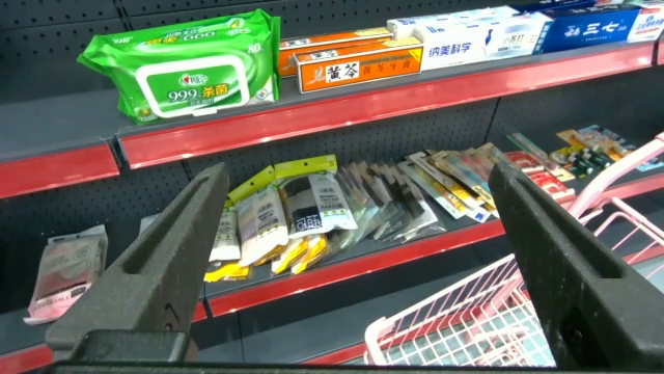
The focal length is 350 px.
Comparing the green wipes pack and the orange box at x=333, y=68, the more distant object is the orange box.
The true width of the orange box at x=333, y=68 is 48mm.
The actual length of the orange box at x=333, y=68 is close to 176mm.
